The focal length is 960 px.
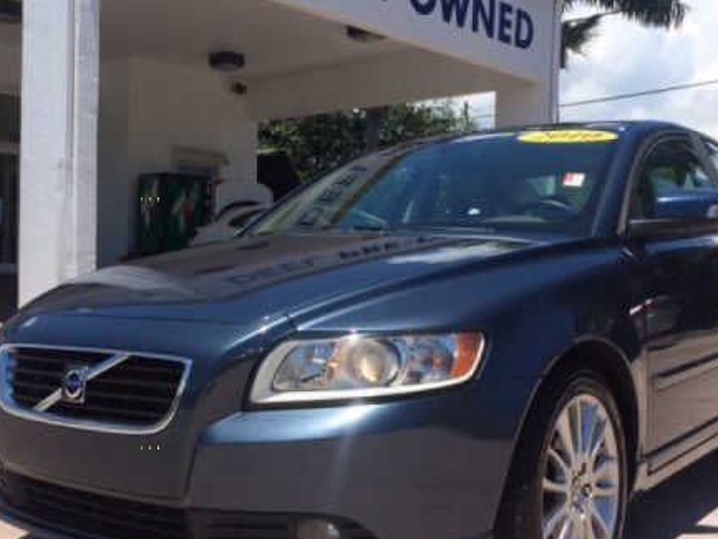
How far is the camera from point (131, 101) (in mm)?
14412

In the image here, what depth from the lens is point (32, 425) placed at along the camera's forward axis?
281 centimetres

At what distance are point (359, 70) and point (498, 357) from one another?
492 inches

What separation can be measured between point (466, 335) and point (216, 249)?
56.4 inches

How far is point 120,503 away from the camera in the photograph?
2655mm

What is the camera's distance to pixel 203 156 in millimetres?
15676

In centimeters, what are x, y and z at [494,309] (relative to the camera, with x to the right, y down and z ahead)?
(38, 11, 268)

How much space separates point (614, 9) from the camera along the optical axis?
20.0 metres

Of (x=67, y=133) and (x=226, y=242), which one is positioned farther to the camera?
(x=67, y=133)

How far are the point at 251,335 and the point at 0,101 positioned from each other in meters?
13.1

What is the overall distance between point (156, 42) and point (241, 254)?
35.1ft

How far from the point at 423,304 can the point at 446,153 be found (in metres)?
1.68

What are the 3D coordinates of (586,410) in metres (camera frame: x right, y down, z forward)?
(0.70, 0.43, 2.98)

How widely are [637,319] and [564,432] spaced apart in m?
0.57

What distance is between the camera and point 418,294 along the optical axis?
2661 mm

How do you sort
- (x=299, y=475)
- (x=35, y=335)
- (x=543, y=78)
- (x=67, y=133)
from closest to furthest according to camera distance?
(x=299, y=475) → (x=35, y=335) → (x=67, y=133) → (x=543, y=78)

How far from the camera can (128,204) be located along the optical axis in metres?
14.5

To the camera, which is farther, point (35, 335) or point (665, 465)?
point (665, 465)

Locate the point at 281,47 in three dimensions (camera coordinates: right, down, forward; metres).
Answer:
(-1.11, -3.16, 13.64)

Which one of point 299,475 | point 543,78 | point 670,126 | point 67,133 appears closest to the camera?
point 299,475

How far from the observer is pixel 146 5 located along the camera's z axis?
11.2 meters

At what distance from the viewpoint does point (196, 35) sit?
13.0m

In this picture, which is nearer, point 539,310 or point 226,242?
point 539,310
